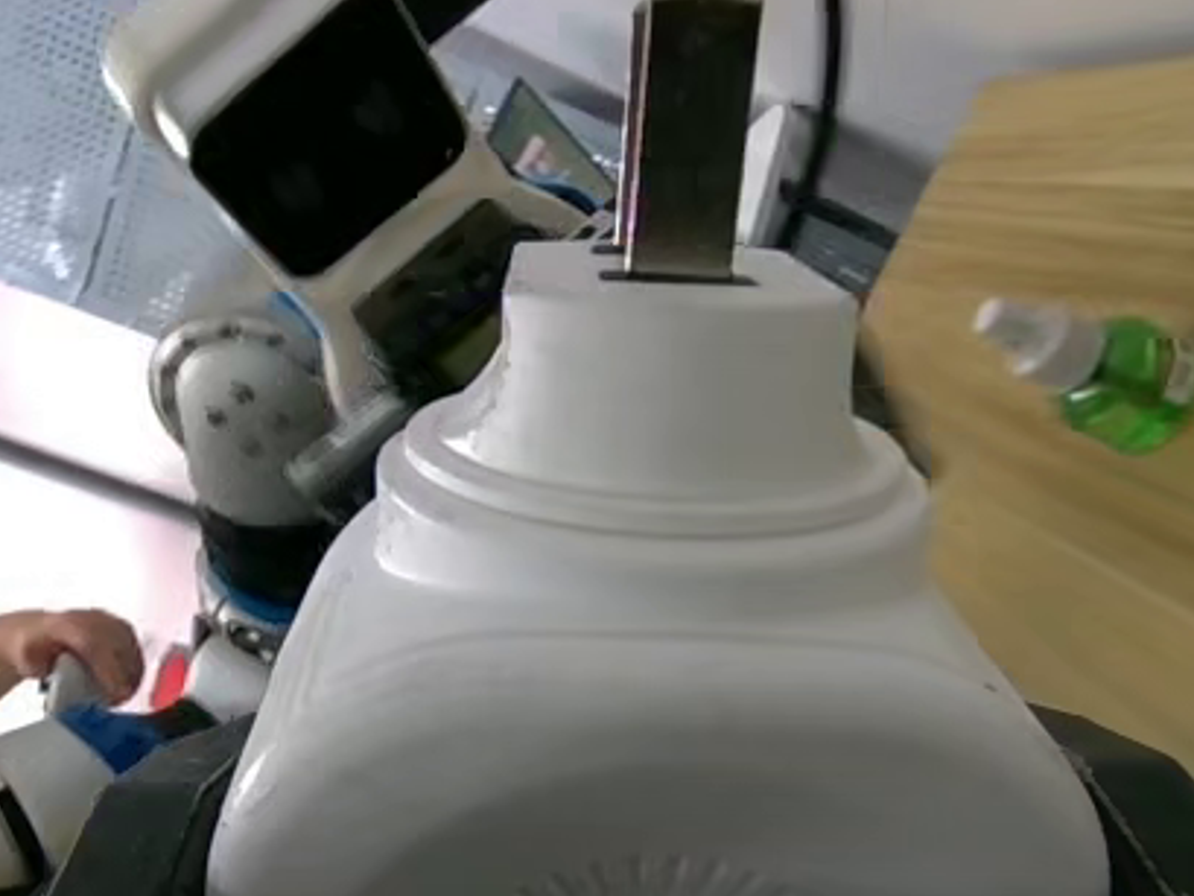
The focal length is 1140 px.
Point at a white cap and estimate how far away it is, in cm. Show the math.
Position in the image: (1052, 342)
Edge pixels: (979, 310), (1094, 367)
Size in the image = √((1094 − 979)² + (367 − 310)²) = 128 px
Actual size ≈ 4.6 cm
Depth = focal length × actual size / size in the image = 1140 × 4.6 / 128 = 41.0 cm
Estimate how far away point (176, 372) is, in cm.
31.1
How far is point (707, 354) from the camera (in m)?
0.065
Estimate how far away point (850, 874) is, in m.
0.067
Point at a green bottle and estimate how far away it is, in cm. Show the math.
Position in the image: (1125, 377)
Edge pixels: (980, 309), (1188, 414)
Size in the image = √((1188 − 980)² + (414 − 309)²) = 233 px
Actual size ≈ 8.3 cm
Depth = focal length × actual size / size in the image = 1140 × 8.3 / 233 = 40.6 cm
